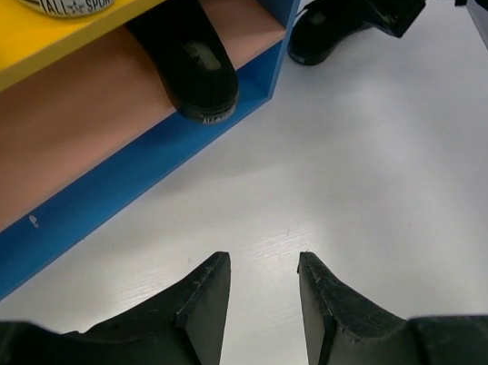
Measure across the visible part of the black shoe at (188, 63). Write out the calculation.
Real span ≈ 6.3 cm
Endpoints: (161, 79), (222, 44)
Apparent span = √((222 - 161)² + (79 - 44)²) = 70 px
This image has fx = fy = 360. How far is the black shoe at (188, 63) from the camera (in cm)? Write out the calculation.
Depth = focal length × real span / apparent span = 360 × 6.3 / 70 = 32.4 cm
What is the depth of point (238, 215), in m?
0.473
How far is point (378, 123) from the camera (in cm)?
55.0
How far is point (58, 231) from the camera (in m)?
0.417
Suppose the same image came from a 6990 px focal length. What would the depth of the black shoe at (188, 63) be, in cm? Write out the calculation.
Depth = focal length × real span / apparent span = 6990 × 6.3 / 70 = 629.1 cm
